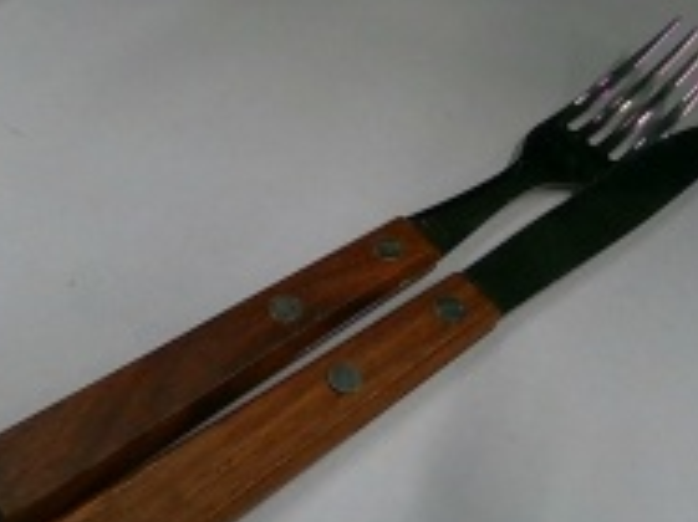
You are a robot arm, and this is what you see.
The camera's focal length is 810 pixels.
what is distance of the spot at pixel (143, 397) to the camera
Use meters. The distance between the lens and the spot at pixel (143, 397) is 0.134 meters.
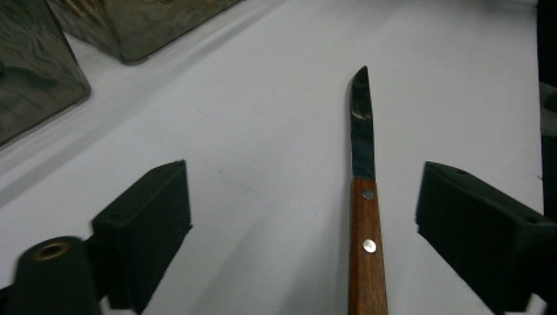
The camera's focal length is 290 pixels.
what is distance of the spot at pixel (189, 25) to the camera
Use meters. The distance between the lens and the spot at pixel (189, 25) is 0.223 meters.
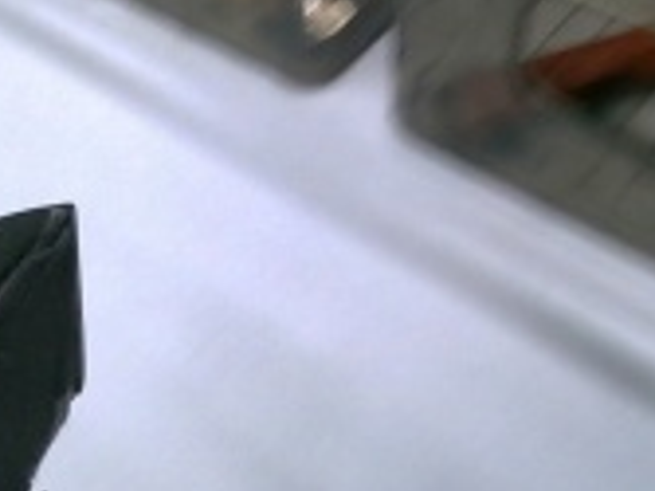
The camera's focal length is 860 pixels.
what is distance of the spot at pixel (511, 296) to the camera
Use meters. The distance between the lens and the spot at pixel (511, 296) is 0.184 meters.
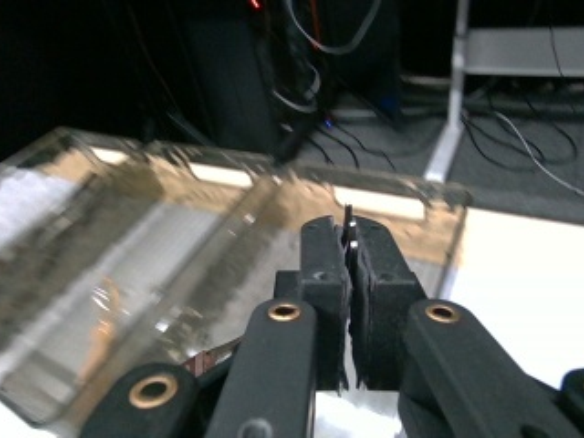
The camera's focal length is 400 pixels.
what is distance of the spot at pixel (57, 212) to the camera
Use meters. The distance between the lens and the spot at pixel (57, 212) is 0.516 meters.
